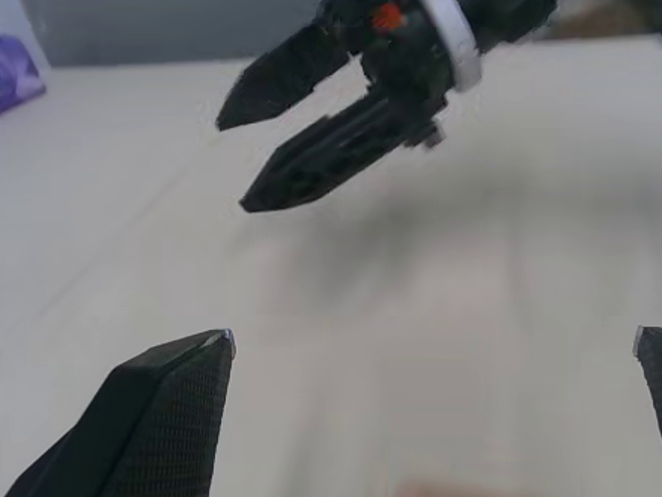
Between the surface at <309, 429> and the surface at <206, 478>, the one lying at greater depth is the surface at <309, 429>.
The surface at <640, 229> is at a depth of 31 centimeters.
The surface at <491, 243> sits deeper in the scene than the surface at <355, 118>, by 7 centimeters.
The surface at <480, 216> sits 34 centimeters from the camera.
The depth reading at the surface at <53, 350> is 31 centimeters.
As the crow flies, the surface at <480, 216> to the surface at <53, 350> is 24 centimeters.
